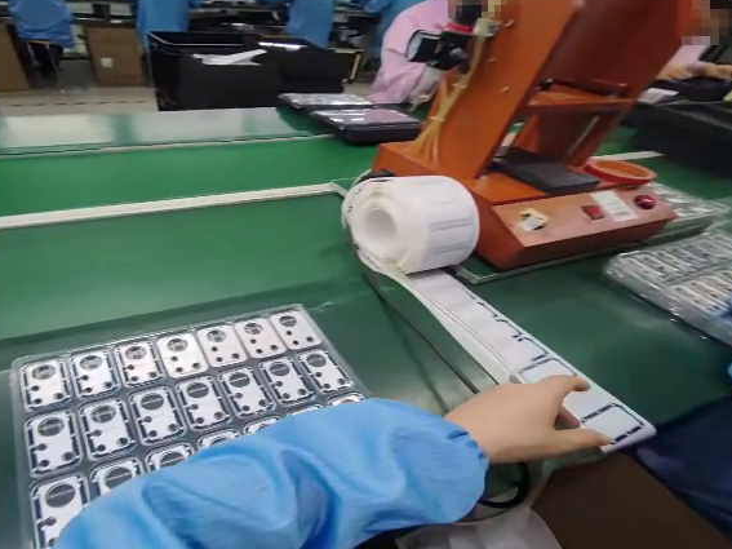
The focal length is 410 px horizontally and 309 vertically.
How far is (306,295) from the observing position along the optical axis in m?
0.543

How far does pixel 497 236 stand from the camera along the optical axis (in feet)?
2.059

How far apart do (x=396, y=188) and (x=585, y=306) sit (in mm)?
366

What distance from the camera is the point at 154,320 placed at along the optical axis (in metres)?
0.427

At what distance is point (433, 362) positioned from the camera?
51.2cm

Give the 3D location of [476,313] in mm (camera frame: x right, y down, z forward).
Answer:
(133, 69, 570)

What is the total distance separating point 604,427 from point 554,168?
1.647 feet

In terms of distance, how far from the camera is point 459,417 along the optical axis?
0.319 meters

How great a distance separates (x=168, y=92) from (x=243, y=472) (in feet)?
7.664

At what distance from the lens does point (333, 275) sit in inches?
23.95

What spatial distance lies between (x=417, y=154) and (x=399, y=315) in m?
0.369

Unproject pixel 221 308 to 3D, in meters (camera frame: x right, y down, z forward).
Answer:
(-0.175, 0.054, 0.474)

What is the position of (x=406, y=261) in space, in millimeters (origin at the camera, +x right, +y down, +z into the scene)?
(47, -20, 576)

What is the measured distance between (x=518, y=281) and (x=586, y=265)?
0.124 meters

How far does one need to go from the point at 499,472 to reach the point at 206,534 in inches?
11.95

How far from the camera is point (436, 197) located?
560 millimetres

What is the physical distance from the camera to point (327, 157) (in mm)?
1122

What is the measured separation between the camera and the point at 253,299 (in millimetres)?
516
